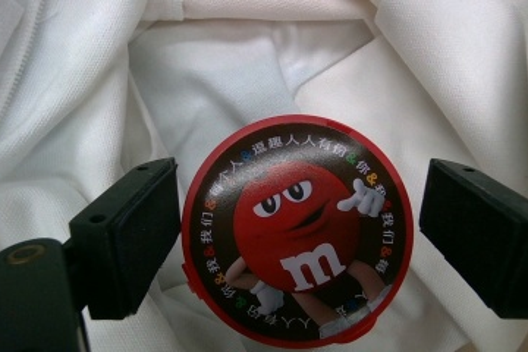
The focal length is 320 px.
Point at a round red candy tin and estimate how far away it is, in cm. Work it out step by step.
Position in the image: (298, 233)
Edge pixels: (184, 231), (412, 231)
Apparent size = 412 - 184 = 228 px
Real size ≈ 6.1 cm
Depth = focal length * real size / apparent size = 320 * 6.1 / 228 = 8.6 cm
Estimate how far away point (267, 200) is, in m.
0.085
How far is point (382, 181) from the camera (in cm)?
8.6
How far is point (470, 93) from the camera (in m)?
0.135
